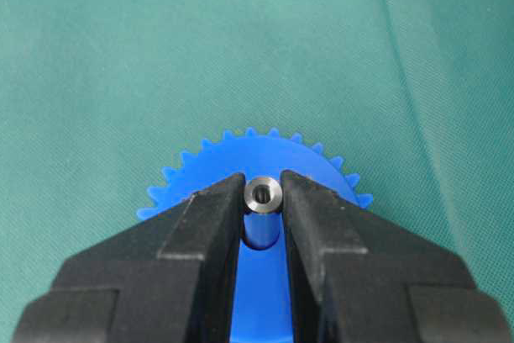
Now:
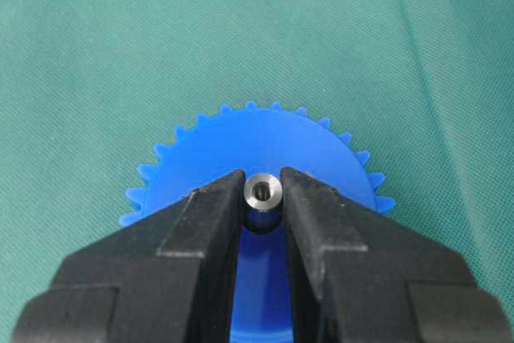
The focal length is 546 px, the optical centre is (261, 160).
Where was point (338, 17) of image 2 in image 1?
[332, 47]
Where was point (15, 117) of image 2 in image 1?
[34, 141]
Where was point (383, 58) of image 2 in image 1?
[374, 86]
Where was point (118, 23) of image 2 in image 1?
[128, 53]
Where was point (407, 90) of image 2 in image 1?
[396, 115]
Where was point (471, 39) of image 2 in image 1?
[456, 68]
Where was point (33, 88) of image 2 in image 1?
[50, 114]
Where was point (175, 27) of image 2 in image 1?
[181, 57]
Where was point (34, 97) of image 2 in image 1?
[51, 122]
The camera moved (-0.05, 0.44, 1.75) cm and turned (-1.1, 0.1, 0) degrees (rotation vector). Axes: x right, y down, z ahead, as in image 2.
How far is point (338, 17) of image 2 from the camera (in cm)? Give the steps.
In image 1: (332, 47)
Lens distortion: small
With the camera's turn undone = (332, 47) rotated by (1.1, -0.1, 0) degrees = (331, 36)
Shift in y = 36 - 17 = 19 px
Pixels from centre = 36 - 160 = -124 px
Depth = (focal length * move down - pixels from centre * move ahead) / shift = (546 * 0.44 - (-124) * 1.75) / 19 = (240.24 - (-217)) / 19 = 457.24 / 19 = 24.1 cm
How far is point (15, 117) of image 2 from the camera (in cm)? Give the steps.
In image 1: (34, 141)
Lens distortion: small
With the camera's turn undone = (34, 141) rotated by (1.1, -0.1, 0) degrees = (33, 130)
Shift in x = 33 - 15 = 18 px
Pixels from centre = 33 - 261 = -228 px
Depth = (focal length * move right - pixels from centre * move ahead) / shift = (546 * (-0.05) - (-228) * 1.75) / 18 = (-27.3 - (-399)) / 18 = 371.7 / 18 = 20.6 cm
